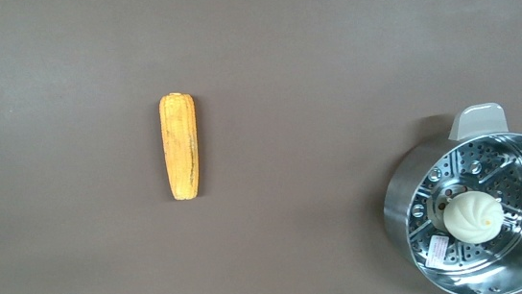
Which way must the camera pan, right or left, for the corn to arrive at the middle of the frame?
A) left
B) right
A)
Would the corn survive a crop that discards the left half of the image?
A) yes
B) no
B)
